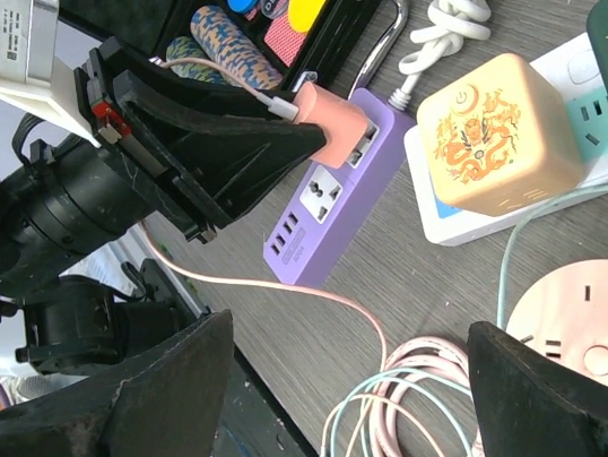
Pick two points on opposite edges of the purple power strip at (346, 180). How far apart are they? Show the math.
Physical span ≈ 15.5 cm
Endpoints: (285, 283), (390, 107)
Span in pixels = sqrt((390 - 285)^2 + (283 - 107)^2) = 205 px
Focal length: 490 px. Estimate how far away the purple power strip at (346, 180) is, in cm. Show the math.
Distance from the camera = focal length * physical span / span in pixels = 490 * 15.5 / 205 = 37.0 cm
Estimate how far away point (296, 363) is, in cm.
42.3
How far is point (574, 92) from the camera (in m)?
0.251
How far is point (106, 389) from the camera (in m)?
0.087
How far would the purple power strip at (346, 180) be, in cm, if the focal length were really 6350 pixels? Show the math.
Distance from the camera = focal length * physical span / span in pixels = 6350 * 15.5 / 205 = 480.1 cm
